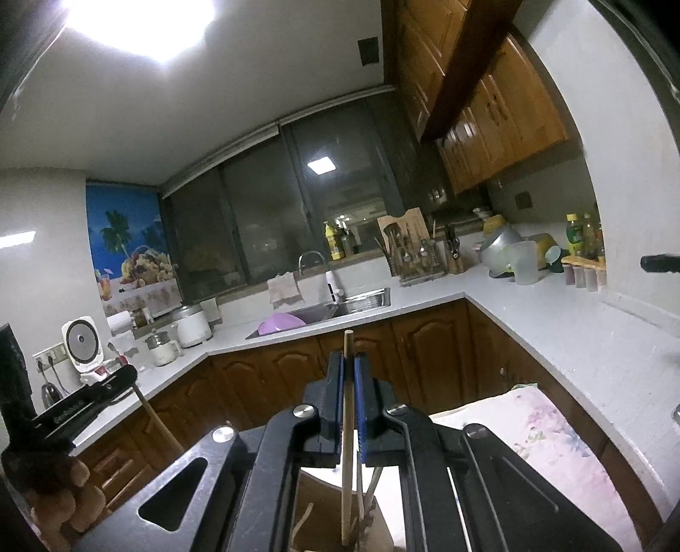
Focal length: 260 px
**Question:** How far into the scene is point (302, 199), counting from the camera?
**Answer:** about 1.838 m

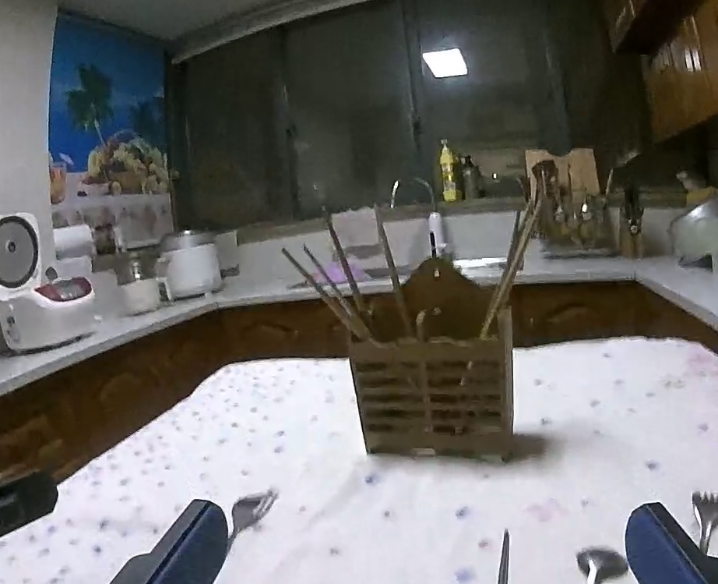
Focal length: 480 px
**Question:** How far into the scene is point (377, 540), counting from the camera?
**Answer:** about 0.312 m

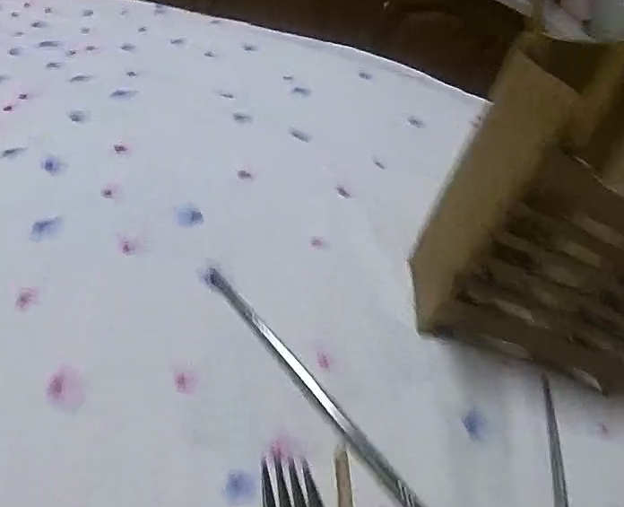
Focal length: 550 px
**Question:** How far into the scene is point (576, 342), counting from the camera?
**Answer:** about 0.270 m

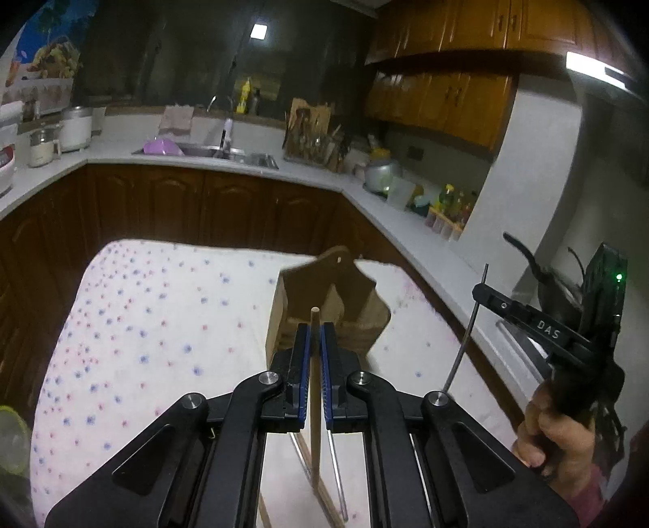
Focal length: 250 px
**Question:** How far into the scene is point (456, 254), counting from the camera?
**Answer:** about 0.923 m

